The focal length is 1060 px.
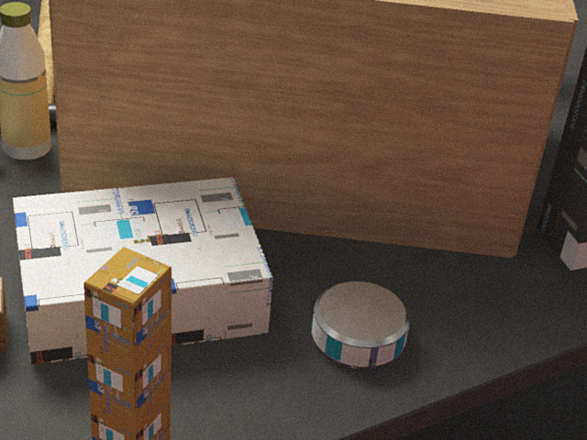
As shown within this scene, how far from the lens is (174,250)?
3.061 feet

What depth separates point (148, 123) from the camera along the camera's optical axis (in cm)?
101.2

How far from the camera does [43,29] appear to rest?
131.9cm

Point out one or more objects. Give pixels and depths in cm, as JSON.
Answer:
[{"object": "can", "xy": [359, 325], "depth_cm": 92.2}, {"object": "box", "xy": [157, 229], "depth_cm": 95.5}, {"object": "bottle", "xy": [22, 86], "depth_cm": 108.5}]

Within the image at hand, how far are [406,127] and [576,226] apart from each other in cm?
20.1

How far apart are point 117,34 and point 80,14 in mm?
37

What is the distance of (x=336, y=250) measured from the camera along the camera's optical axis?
1.057 m

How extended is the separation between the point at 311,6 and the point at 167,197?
22.3 cm

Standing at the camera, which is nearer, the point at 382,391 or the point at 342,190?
the point at 382,391

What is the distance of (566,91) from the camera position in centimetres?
134.9

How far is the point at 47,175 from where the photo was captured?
44.07 inches

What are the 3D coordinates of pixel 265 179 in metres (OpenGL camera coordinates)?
(-0.027, 0.040, -1.039)

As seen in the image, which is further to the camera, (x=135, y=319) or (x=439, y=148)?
(x=439, y=148)

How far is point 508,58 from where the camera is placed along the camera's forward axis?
937 mm

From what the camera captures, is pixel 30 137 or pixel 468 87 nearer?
pixel 468 87

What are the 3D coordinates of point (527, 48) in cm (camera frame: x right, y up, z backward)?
(20.5, 15.0, -92.9)

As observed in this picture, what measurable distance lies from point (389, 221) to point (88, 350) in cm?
40.7

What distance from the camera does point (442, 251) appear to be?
106.9 cm
